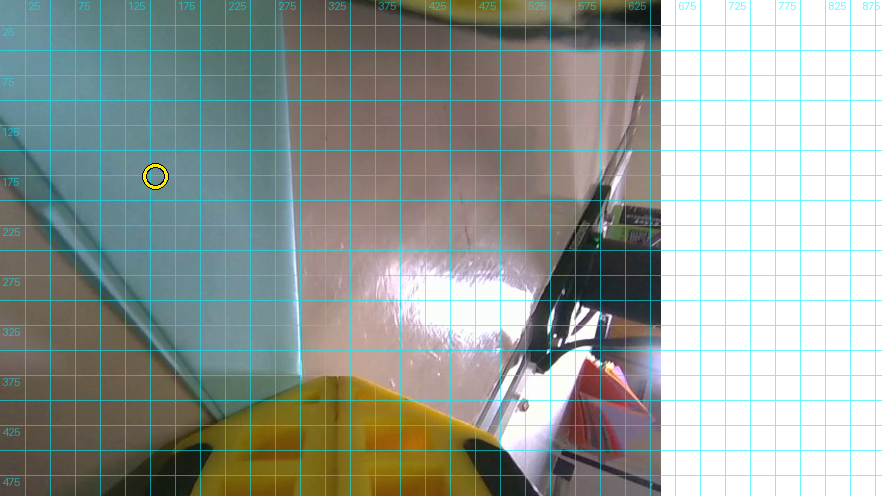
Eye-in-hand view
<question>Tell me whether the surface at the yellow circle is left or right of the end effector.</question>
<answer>It's left for the surface at the yellow circle.</answer>
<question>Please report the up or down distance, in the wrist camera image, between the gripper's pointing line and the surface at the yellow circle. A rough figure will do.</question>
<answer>Approximately 2 in up.</answer>
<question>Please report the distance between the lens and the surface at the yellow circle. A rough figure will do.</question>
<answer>It's 2 in away.</answer>
